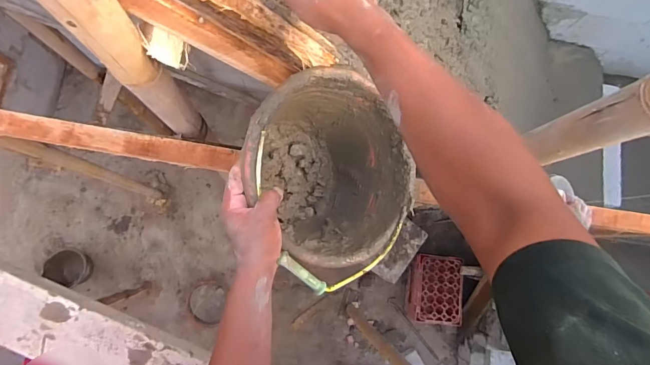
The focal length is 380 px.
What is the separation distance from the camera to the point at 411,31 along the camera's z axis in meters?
0.762

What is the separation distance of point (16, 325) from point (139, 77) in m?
0.565

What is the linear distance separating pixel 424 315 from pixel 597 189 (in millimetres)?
1397

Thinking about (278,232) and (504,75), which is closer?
(278,232)

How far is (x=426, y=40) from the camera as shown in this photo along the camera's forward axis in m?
0.803

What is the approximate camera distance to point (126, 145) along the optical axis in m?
0.737

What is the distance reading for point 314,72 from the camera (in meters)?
0.543

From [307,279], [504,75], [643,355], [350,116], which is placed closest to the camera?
[643,355]

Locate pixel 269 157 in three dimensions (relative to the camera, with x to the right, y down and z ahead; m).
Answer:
(-0.094, -0.043, 0.642)

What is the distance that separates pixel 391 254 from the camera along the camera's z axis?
8.800 feet

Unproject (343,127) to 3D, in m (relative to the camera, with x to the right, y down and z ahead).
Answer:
(0.034, -0.101, 0.698)

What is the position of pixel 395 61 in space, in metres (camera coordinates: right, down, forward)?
(0.064, -0.110, 0.345)

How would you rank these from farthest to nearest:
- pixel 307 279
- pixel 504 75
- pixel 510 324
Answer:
pixel 504 75 > pixel 307 279 > pixel 510 324

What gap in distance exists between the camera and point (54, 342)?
71.3 cm

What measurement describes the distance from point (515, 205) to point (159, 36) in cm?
45.3

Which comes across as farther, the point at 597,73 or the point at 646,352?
the point at 597,73

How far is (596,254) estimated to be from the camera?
0.263m

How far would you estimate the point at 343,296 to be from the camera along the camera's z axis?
2.868 metres

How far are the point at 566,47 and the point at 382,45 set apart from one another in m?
1.977

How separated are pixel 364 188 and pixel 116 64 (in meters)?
0.433

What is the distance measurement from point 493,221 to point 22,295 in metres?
0.837

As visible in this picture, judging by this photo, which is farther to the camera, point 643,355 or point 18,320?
point 18,320

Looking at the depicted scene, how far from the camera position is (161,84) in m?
0.579
